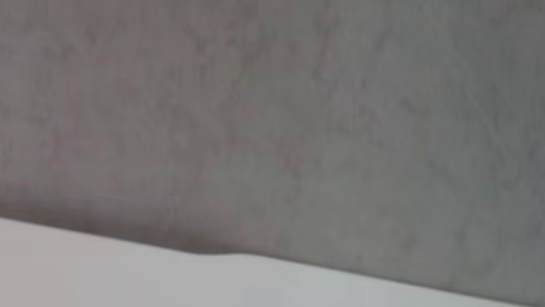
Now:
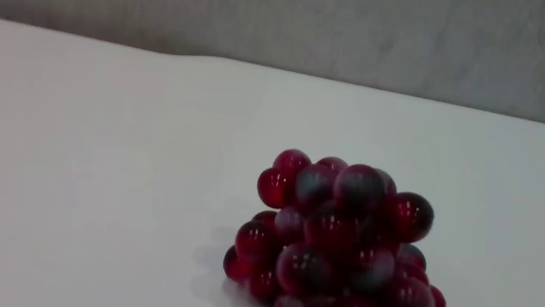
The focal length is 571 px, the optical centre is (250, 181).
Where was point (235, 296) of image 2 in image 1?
out of view
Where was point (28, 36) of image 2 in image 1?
[70, 243]
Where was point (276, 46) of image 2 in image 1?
[303, 243]
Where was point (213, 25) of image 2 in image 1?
[242, 224]
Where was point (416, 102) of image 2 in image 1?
[445, 297]
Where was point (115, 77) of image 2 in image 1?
[151, 283]
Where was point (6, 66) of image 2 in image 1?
[49, 278]
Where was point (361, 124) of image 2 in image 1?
out of view
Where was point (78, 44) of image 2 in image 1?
[116, 248]
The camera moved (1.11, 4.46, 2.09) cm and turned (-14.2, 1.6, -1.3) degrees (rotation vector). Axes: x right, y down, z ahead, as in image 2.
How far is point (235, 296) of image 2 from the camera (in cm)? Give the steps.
Match in image 1: out of view, so can't triangulate
Depth by eye ≈ 27.4 cm
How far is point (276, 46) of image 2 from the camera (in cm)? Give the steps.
Match in image 1: (303, 243)
Lens distortion: small
Without the rotation = (303, 243) rotated by (14.2, -1.6, 1.3) degrees = (287, 102)
Disparity in y = 102 - 46 = 56 px
Pixels from centre = 102 - 181 = -79 px
Depth = (focal length · move down - pixels from centre · move ahead) / disparity = (571 · 4.46 - (-79) · 2.09) / 56 = (2546.66 - (-165.11)) / 56 = 2711.77 / 56 = 48.4 cm
